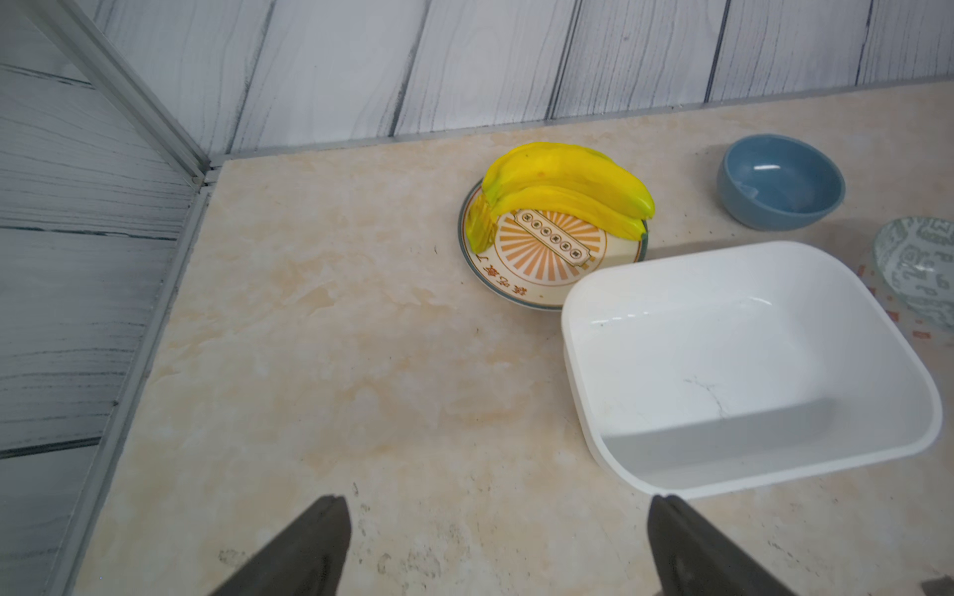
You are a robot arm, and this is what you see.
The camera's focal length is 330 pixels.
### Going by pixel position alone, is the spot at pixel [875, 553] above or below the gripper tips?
Below.

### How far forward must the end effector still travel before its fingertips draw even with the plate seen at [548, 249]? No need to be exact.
28 cm.

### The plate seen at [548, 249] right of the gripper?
Yes.

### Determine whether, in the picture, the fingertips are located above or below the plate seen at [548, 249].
Below.

